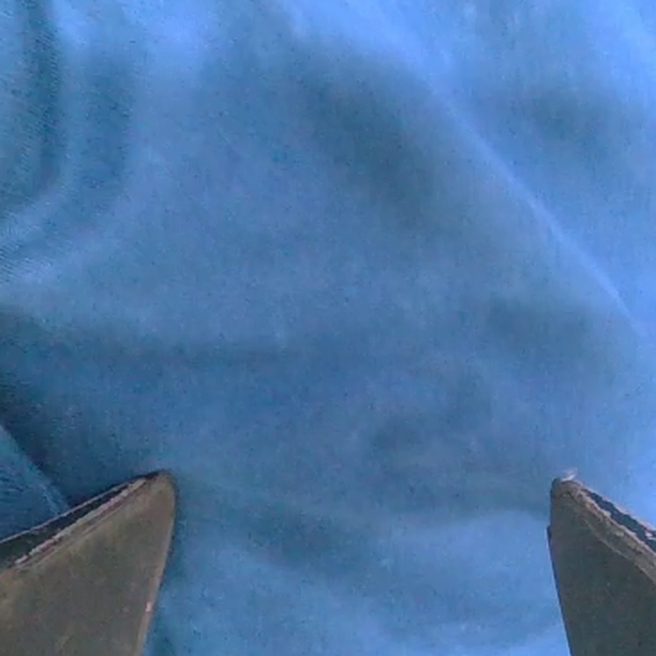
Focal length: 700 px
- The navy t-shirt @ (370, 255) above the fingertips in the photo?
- Yes.
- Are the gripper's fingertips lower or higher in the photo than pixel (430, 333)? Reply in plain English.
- The gripper's fingertips are lower in the photo.
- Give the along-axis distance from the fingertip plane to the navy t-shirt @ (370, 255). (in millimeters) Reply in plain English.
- The fingertips would come level with the navy t-shirt after a forward move of 33 millimetres.
